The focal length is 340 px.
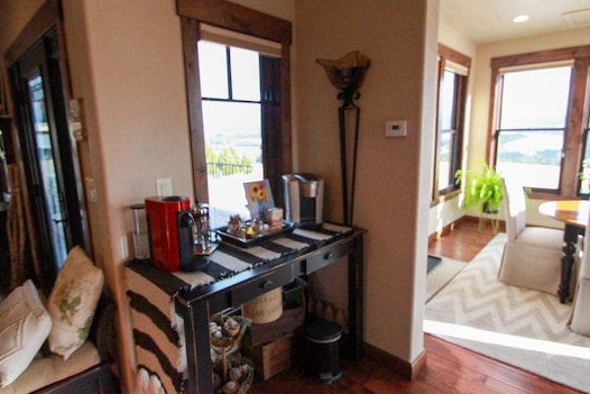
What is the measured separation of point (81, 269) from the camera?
168cm

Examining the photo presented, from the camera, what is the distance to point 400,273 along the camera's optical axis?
1960 millimetres

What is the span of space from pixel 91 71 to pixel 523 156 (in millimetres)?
5326

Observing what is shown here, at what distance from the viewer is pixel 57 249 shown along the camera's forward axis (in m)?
3.02

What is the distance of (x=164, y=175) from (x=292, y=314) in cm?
110

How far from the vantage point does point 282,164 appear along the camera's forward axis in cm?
236

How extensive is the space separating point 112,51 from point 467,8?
350 cm

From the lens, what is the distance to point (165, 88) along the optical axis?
1745mm

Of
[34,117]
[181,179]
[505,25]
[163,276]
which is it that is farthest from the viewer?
[505,25]

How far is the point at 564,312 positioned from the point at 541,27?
345 centimetres

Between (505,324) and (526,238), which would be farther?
(526,238)

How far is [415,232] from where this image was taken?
6.11ft

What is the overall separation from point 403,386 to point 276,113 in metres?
1.85

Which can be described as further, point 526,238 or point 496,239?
point 496,239

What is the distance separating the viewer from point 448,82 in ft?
15.1

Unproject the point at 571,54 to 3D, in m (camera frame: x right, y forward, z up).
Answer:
(3.50, 4.19, 1.80)

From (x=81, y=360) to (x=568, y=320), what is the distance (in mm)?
3245

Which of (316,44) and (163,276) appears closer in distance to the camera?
(163,276)

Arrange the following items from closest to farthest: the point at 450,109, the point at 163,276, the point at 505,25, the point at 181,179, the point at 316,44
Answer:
1. the point at 163,276
2. the point at 181,179
3. the point at 316,44
4. the point at 505,25
5. the point at 450,109

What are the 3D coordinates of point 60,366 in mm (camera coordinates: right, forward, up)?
(-1032, 1551, -748)

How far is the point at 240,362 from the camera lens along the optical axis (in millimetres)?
1975

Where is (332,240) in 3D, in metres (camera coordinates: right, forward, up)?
(0.21, 1.91, -0.25)

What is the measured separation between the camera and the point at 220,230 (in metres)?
1.99
